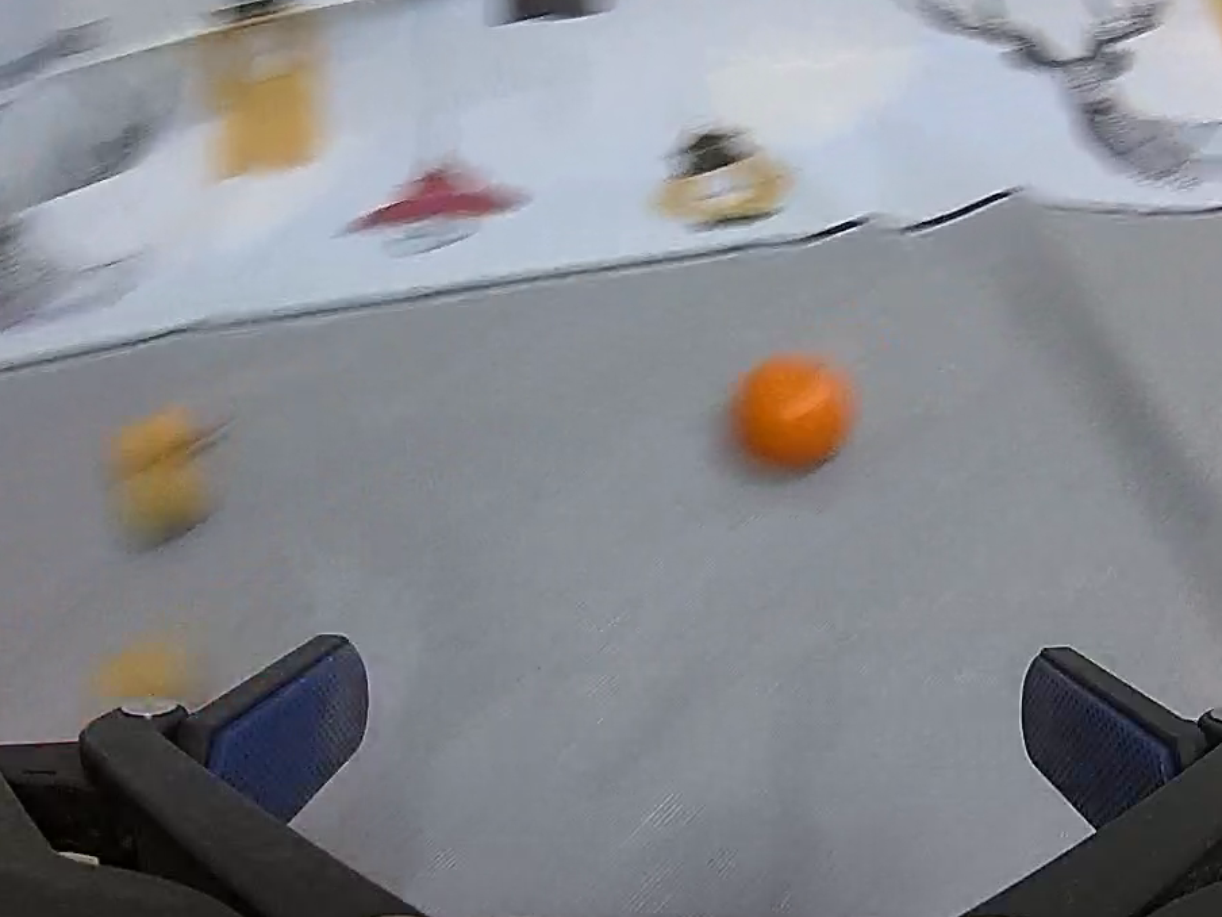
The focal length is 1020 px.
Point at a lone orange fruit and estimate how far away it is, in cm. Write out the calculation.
Location: (790, 414)
Edge pixels: (730, 413), (854, 413)
Apparent span = 854 - 730 = 124 px
Real span ≈ 4.1 cm
Depth = focal length × real span / apparent span = 1020 × 4.1 / 124 = 33.7 cm
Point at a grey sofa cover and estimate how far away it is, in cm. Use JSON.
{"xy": [973, 478], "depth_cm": 32.6}
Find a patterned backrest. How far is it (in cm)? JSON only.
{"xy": [706, 75], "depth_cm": 52.9}
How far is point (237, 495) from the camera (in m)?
0.339
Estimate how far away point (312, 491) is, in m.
0.339
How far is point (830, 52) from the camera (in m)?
0.542
